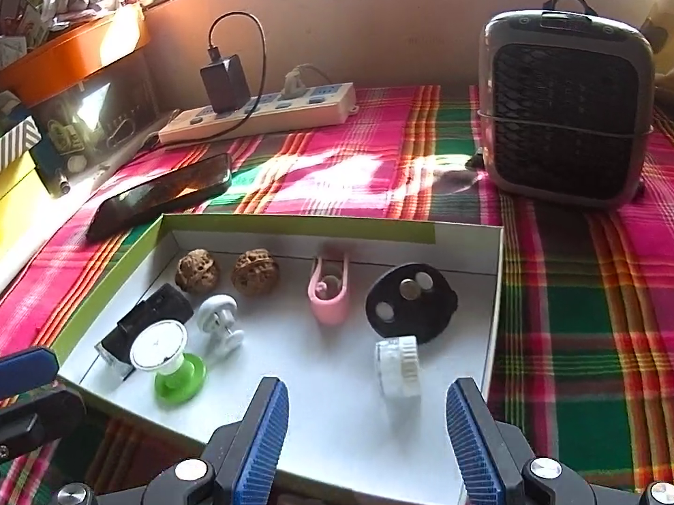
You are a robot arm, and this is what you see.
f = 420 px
Q: Jaw opening for the walnut at 255,276? A rough figure will do. Write numbers in words.
A: twenty-eight millimetres
Q: I'm wondering how far the small heater at 565,82 is from the pink clip at 326,291. A rough figure will do. Write numbers in words.
A: one hundred ninety-one millimetres
